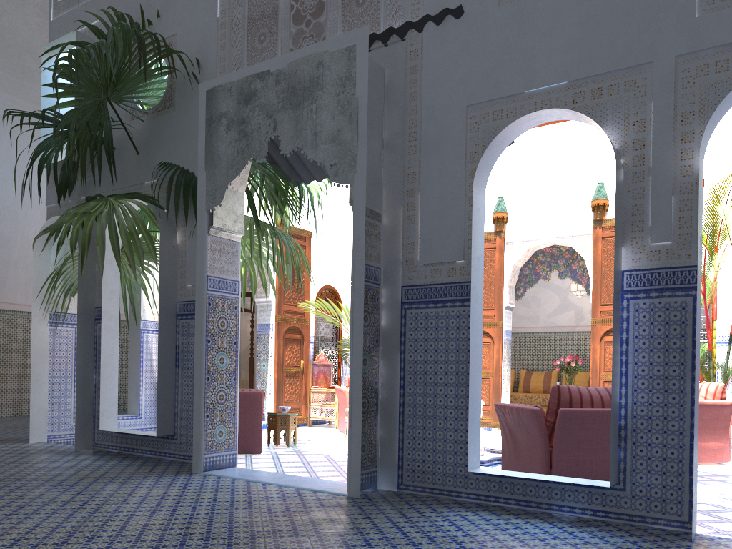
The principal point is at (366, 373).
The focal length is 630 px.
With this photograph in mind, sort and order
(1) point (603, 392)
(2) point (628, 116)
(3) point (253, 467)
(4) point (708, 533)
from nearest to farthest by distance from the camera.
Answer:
(2) point (628, 116), (4) point (708, 533), (1) point (603, 392), (3) point (253, 467)

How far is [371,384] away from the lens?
3.39 m

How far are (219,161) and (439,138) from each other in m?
1.35

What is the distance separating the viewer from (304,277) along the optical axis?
800cm

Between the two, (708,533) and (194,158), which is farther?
(194,158)

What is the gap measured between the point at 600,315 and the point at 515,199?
6.01 ft

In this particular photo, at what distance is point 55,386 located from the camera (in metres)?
5.40

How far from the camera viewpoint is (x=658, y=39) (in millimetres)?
2671

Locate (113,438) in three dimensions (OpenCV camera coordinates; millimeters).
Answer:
(-1924, 496, 4767)

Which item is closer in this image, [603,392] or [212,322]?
[603,392]

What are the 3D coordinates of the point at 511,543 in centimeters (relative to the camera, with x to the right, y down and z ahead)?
(55, 64, 237)

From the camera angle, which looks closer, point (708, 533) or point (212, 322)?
point (708, 533)

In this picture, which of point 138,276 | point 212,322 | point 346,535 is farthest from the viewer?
point 138,276

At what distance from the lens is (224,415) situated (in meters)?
3.95

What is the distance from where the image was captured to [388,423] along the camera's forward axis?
11.2ft

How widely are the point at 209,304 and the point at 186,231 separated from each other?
2.62 feet

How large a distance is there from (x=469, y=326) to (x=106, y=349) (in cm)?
287

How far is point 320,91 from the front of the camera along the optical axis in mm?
3317

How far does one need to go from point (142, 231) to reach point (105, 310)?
71cm

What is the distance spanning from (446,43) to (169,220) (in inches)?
87.3

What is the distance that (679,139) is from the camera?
263 centimetres

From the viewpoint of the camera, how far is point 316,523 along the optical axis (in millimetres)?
2625

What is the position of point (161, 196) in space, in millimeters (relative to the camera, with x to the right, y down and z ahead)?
(-1459, -1267, 4476)
